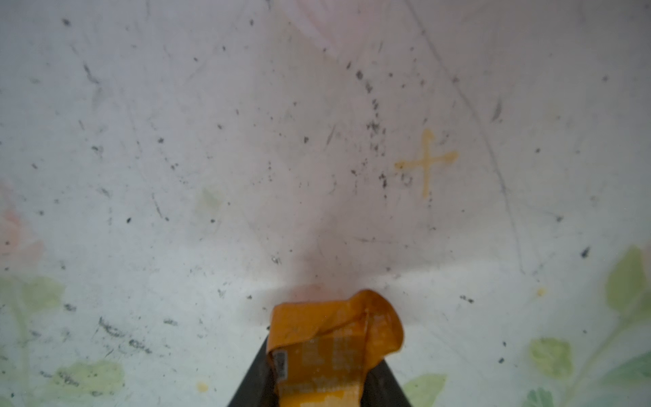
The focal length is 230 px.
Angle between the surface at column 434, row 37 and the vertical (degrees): 90
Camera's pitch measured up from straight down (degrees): 18
